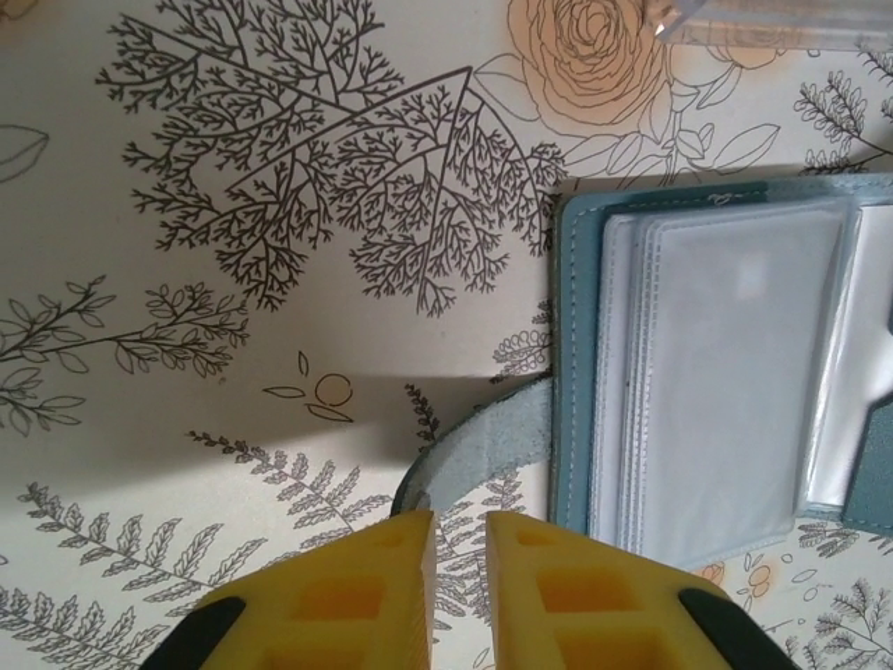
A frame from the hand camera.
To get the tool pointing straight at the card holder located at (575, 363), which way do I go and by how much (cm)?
right: 2.6, then up: 1.3
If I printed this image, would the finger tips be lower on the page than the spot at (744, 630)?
no
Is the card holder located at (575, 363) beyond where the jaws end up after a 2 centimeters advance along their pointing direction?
yes
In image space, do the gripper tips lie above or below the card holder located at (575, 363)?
below
